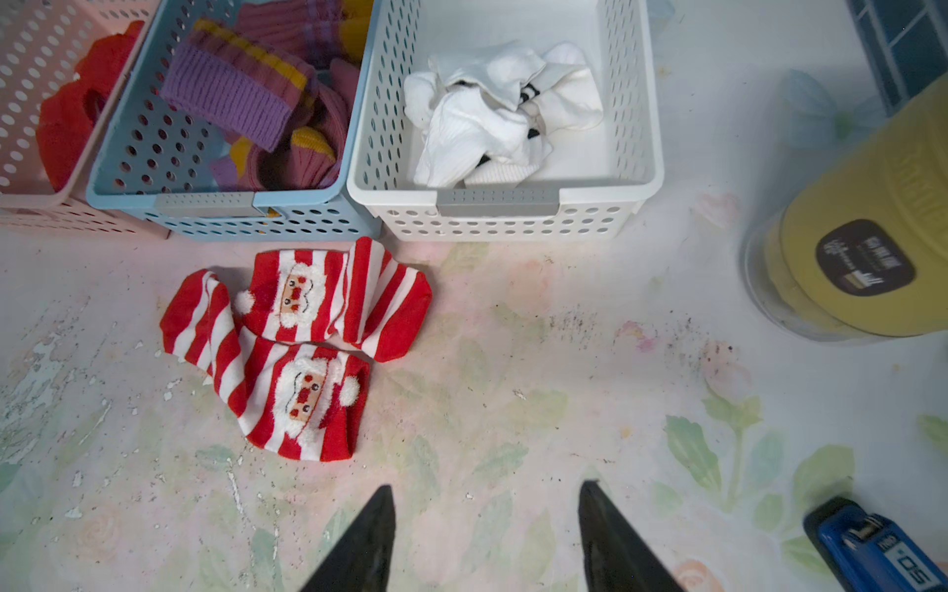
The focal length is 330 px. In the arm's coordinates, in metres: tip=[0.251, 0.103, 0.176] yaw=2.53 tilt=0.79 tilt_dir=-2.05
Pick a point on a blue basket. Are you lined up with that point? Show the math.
Blue basket: at (205, 204)
Where the gripper would land if it went straight down: (507, 451)
Gap right in the picture ≈ -0.213 m
Gap up in the picture ≈ 0.157 m
Picture right, in the arm's axes = (cos(yaw), sin(yaw)) = (cos(2.53), sin(2.53)) = (-0.819, 0.574)
Picture up, in the arm's axes = (-sin(yaw), cos(yaw)) = (-0.574, -0.819)
Move = gap right · picture right + gap up · picture up = -0.213 · (-0.819, 0.574) + 0.157 · (-0.574, -0.819) = (0.084, -0.251) m
Target = tip + move = (0.251, 0.103) + (0.084, -0.251) = (0.335, -0.148) m
Length of the move = √(0.084² + (-0.251)²) = 0.265 m
Lined up (within 0.02 m)? 0.265 ≥ 0.02, so no
